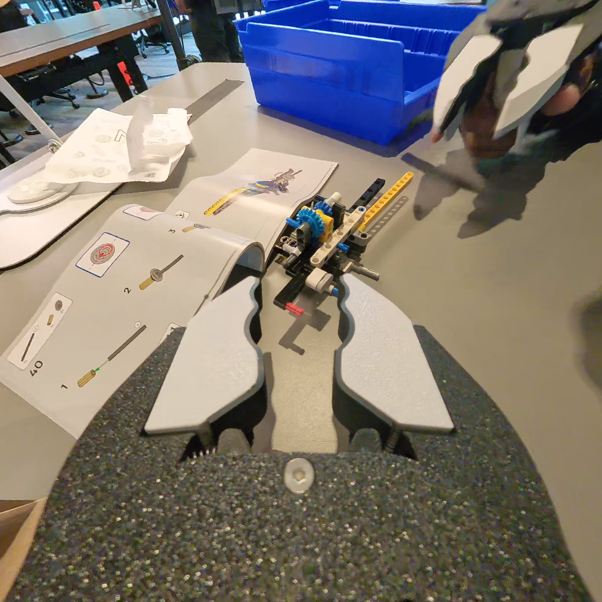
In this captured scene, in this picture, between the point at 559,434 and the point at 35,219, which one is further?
the point at 35,219

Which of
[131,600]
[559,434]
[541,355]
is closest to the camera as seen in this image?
[131,600]

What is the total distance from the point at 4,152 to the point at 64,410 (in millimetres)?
1600

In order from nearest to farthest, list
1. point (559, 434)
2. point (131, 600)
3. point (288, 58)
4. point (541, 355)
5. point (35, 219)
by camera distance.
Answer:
1. point (131, 600)
2. point (559, 434)
3. point (541, 355)
4. point (35, 219)
5. point (288, 58)

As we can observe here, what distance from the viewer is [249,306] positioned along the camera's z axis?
10.2cm

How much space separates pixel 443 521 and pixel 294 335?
15.0cm

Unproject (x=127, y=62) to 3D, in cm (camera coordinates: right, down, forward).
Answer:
(-120.1, -165.4, 179.3)

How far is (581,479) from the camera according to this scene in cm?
13.4

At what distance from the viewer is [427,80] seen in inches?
16.21

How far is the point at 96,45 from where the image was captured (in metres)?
1.479

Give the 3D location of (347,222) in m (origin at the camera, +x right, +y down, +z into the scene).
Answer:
(0.036, -0.060, 0.200)

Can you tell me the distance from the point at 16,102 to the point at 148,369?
45.4 cm

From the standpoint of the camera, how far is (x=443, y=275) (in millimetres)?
215

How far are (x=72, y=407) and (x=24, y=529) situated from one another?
2.26 inches

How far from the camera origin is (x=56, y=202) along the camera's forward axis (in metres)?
0.300

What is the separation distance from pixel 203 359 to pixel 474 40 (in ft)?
1.049

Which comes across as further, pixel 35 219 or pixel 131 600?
pixel 35 219

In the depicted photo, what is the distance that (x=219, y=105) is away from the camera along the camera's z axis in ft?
1.516

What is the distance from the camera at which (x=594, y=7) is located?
182 mm

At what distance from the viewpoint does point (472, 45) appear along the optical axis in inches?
8.37

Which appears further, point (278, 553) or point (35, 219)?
point (35, 219)

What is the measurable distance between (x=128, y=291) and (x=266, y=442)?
0.140m

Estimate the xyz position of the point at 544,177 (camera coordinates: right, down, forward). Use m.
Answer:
(0.267, -0.135, 0.285)
